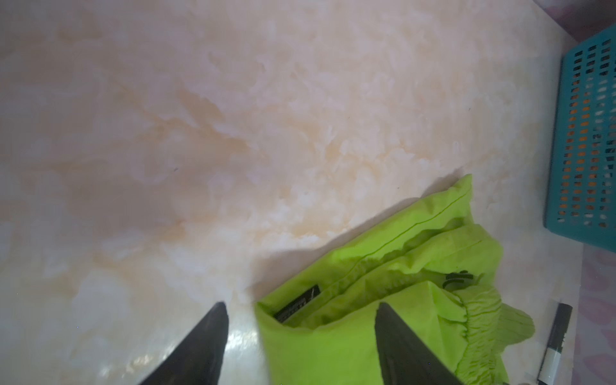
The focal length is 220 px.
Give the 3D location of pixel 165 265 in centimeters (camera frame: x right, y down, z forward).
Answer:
(-8.1, 4.1, 12.9)

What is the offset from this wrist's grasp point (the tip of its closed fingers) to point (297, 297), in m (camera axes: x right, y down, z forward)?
(-0.002, 0.022, 0.064)

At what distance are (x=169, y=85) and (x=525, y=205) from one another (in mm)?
471

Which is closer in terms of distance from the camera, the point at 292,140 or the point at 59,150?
the point at 59,150

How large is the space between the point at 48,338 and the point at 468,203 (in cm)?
33.2

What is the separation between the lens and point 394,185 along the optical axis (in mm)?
207

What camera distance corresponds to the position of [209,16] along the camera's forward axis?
13.3 cm

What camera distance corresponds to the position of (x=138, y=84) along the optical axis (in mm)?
120

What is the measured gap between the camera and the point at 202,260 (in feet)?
0.452

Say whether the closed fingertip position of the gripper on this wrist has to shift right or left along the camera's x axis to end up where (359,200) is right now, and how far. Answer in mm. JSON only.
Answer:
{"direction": "right", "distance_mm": 52}

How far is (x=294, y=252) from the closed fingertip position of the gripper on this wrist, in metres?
0.072

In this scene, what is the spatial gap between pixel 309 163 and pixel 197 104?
8.4 centimetres

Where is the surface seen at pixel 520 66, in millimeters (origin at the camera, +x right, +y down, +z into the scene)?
(304, -163, 298)

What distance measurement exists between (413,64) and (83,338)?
0.310 metres

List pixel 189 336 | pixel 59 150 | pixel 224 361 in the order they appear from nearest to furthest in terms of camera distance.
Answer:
1. pixel 189 336
2. pixel 59 150
3. pixel 224 361

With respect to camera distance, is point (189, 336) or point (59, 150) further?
point (59, 150)

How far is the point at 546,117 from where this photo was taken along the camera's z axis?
1.115 feet

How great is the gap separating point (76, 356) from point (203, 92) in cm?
15.2

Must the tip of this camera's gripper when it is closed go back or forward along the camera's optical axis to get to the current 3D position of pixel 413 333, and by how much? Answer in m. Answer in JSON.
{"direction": "back", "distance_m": 0.021}

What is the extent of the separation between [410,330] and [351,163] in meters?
0.129

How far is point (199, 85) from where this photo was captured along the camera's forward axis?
0.434 feet

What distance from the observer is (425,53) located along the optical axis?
217 millimetres

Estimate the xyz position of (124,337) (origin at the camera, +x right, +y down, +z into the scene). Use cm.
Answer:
(-10.0, 7.8, 12.2)

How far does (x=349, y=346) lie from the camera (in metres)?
0.133

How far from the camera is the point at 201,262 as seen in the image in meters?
0.137

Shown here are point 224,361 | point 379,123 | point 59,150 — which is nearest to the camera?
point 59,150

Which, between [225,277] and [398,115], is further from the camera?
[398,115]
